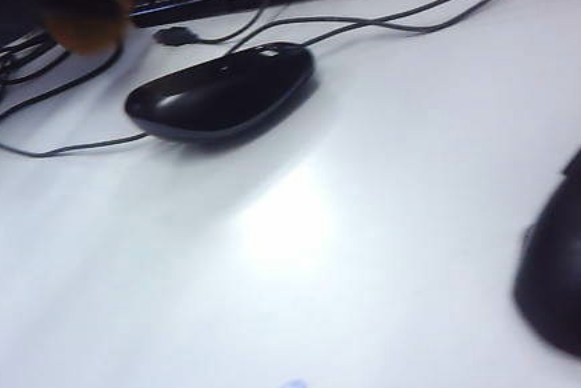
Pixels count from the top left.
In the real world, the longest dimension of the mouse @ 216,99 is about 4.1 in.
